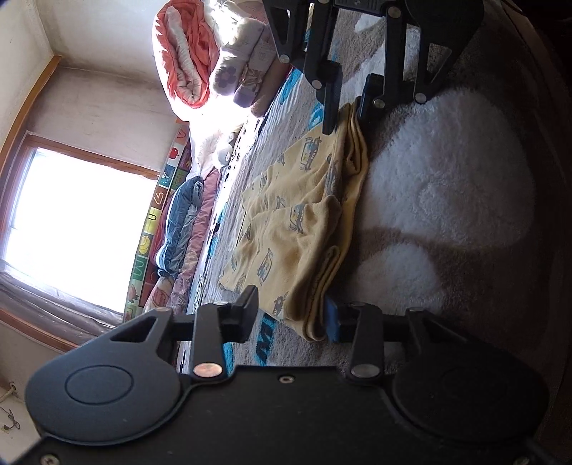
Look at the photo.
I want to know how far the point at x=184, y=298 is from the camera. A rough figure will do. ~127 cm.
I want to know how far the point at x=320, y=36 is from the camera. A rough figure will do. ~12 cm.
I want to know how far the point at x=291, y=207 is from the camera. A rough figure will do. ~22 cm.
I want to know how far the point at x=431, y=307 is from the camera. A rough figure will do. ~9 cm.
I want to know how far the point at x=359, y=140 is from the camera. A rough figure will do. ~17 cm.
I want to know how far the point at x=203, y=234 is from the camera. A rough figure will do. ~133 cm.
